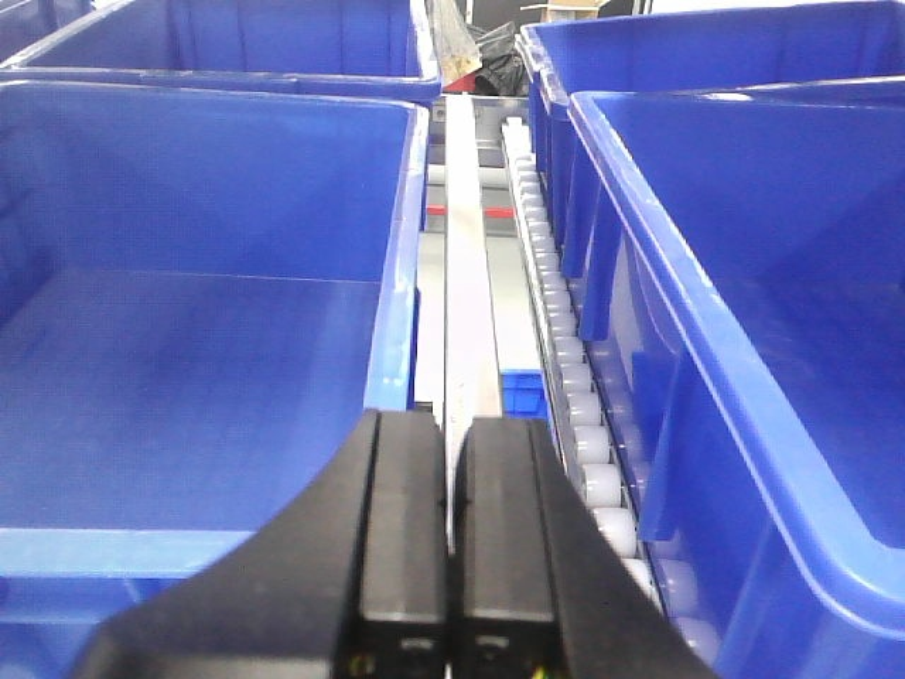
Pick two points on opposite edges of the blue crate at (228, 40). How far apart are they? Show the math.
Physical span: about 33.7 cm
Edges: (65, 30), (433, 53)
Span in the image = sqrt((433 - 65)^2 + (53 - 30)^2) = 369 px
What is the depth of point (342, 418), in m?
0.458
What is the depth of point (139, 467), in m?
0.415
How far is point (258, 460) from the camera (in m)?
0.423
